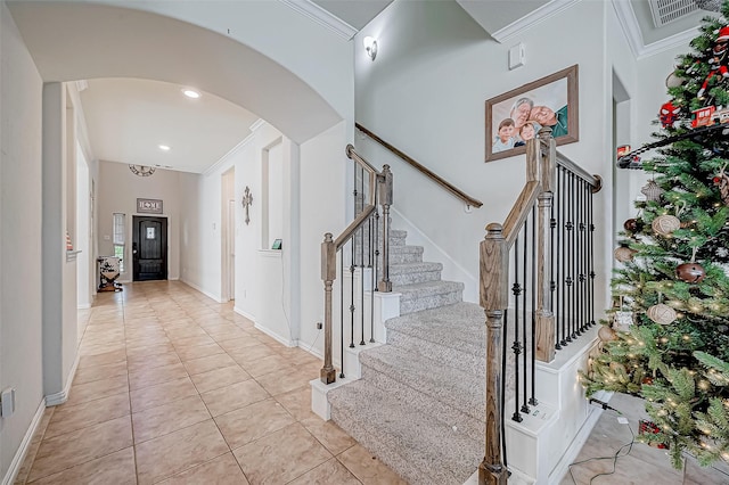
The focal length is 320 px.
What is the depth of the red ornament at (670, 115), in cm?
164.9
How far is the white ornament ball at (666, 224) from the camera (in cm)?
146.1
